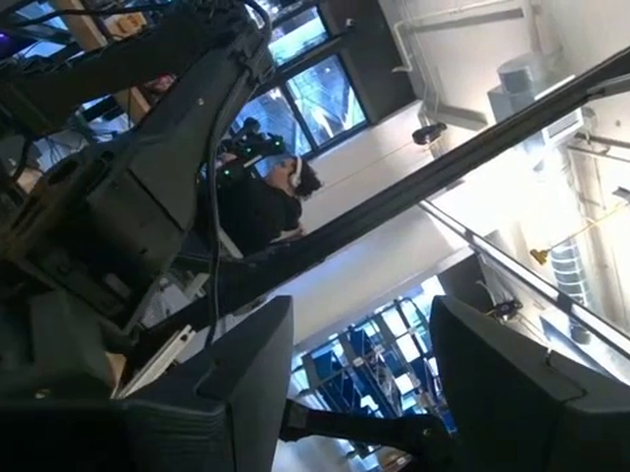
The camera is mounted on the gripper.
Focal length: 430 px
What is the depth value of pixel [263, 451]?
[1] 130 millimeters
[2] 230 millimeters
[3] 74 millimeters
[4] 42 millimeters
3
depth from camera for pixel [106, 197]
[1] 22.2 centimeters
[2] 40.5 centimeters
1
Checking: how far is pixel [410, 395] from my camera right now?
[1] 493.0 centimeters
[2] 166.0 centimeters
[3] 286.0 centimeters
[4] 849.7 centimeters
1
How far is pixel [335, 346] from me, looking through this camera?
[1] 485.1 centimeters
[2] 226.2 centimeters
1
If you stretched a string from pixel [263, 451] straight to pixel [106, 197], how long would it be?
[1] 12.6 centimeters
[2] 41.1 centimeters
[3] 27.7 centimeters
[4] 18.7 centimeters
4
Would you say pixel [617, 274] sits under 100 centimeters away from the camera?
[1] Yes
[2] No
2
